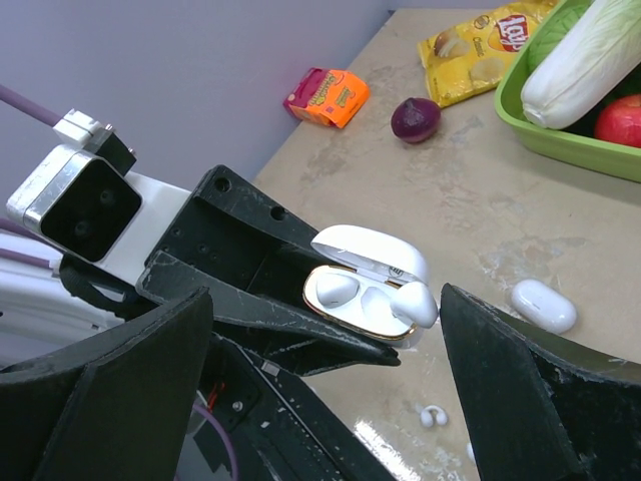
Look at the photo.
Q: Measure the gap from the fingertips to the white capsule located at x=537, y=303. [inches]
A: Approximately 13.5 inches.
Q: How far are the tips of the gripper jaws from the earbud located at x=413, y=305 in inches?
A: My estimate: 1.3 inches.
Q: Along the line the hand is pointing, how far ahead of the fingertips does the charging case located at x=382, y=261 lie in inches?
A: The charging case located at x=382, y=261: 0.4 inches.
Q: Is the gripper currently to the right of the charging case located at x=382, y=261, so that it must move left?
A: no
